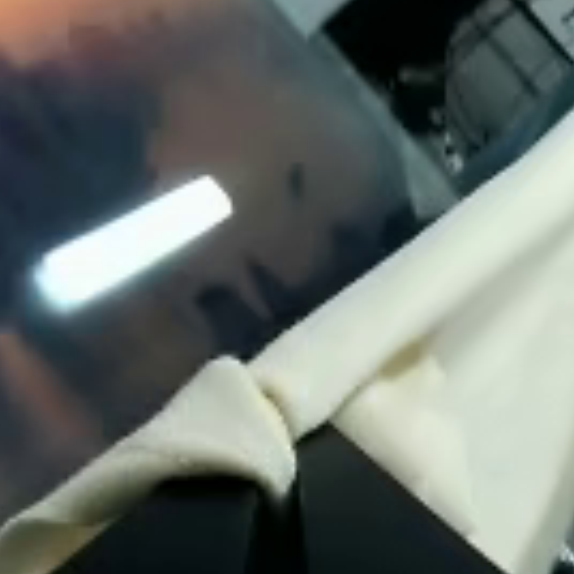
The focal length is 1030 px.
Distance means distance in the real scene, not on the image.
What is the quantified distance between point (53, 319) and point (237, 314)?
198 mm

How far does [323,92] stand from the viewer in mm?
1245

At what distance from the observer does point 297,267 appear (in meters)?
1.01

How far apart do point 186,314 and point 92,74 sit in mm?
254

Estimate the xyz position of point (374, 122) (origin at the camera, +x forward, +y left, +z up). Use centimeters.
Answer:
(130.1, -11.1, 20.9)

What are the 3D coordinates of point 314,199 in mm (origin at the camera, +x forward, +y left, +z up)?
(1104, -30, 94)

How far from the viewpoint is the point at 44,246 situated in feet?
2.59

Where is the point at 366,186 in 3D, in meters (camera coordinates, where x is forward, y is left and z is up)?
(1.195, -0.092, 0.117)

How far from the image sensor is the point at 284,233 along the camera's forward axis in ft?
3.37

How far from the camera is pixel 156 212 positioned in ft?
2.98

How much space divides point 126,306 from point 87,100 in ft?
0.72

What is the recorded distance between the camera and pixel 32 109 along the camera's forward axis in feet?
2.84

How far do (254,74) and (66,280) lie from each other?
45.7cm

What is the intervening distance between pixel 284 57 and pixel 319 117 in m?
0.09

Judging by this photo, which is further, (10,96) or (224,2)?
(224,2)

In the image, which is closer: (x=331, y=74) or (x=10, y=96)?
(x=10, y=96)

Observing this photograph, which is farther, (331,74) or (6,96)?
(331,74)

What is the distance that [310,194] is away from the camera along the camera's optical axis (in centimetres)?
110.0

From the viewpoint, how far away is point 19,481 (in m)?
0.66

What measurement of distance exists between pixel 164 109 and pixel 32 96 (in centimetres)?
15.9

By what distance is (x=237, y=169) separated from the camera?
40.57 inches
